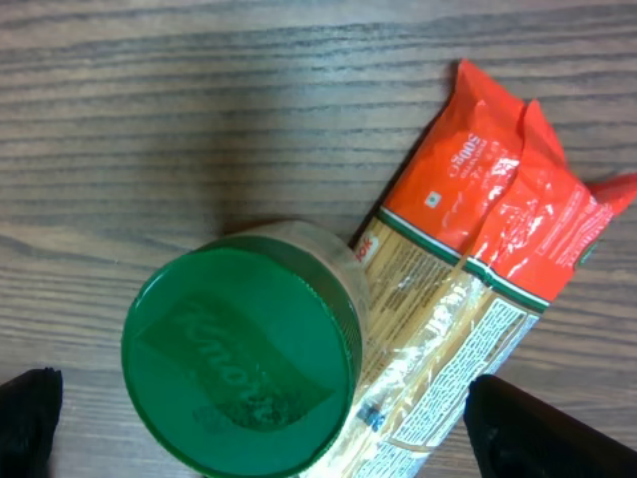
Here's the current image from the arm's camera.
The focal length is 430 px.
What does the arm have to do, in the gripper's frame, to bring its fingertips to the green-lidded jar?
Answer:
0.004 meters left, 0.007 meters up and 0.021 meters forward to reach the green-lidded jar.
